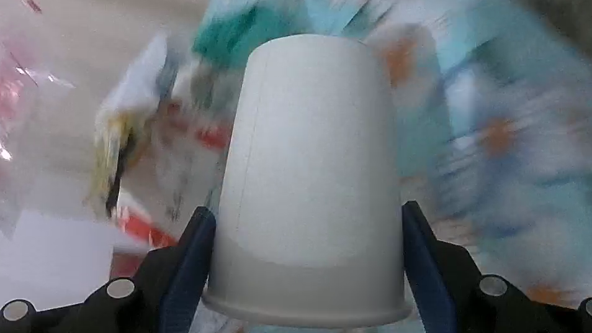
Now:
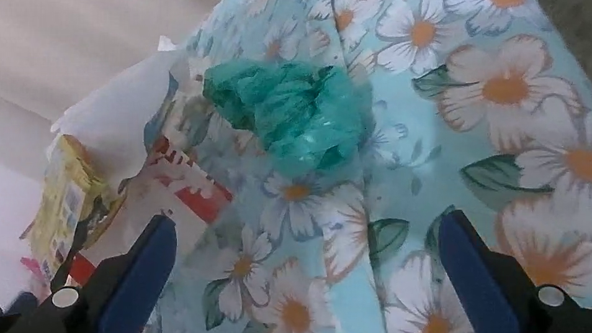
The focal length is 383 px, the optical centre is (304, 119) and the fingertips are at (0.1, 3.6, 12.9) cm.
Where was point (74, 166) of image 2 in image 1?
[112, 121]
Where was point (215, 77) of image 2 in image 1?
[197, 41]
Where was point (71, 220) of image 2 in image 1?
[113, 158]
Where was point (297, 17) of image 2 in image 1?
out of view
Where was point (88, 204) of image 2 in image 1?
[123, 140]
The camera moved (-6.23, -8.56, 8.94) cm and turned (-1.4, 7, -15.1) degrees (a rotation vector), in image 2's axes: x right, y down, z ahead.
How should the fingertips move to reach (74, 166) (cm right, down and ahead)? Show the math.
Match in image 1: (112, 121)
Lens distortion: too large to triangulate
Depth by eye ≈ 20.8 cm
Right of the camera ≈ -14.5 cm
Down from the camera ≈ 2.9 cm
Offset = (right, down, depth) - fingertips = (-14.5, 2.9, 20.8) - (0.1, 3.6, 12.9) = (-14.6, -0.7, 7.9) cm
Between the fingers? no
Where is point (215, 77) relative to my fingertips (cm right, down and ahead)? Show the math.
Match in image 1: (197, 41)
Lens distortion: too large to triangulate
Depth by eye ≈ 24.5 cm
Right of the camera ≈ -5.9 cm
Down from the camera ≈ -2.8 cm
Offset = (right, down, depth) - fingertips = (-5.9, -2.8, 24.5) - (0.1, 3.6, 12.9) = (-6.0, -6.4, 11.6) cm
Between the fingers? no
